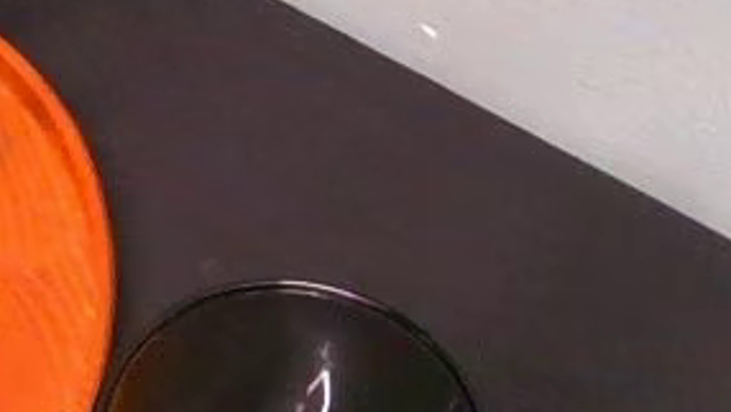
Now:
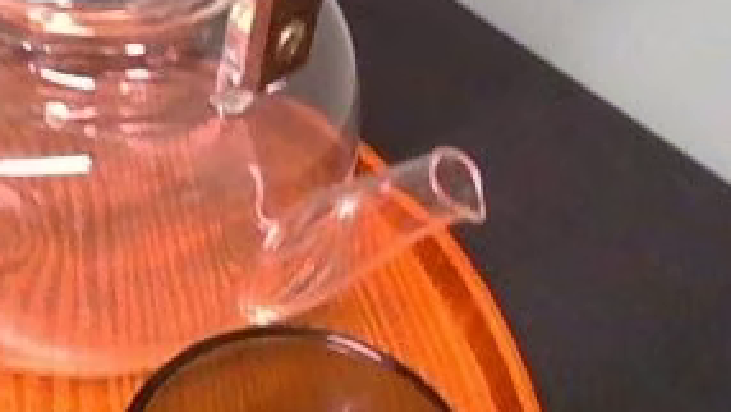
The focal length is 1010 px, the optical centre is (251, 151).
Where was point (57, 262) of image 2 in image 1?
out of view
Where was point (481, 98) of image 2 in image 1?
out of view
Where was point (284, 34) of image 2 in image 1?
out of view
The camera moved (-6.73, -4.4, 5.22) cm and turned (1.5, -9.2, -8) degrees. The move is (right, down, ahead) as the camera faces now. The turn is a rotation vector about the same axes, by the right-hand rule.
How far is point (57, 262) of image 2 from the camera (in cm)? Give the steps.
Match in image 1: out of view, so can't triangulate
Depth ≈ 22.3 cm
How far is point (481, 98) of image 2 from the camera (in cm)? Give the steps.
Match in image 1: out of view, so can't triangulate
Depth ≈ 37.7 cm
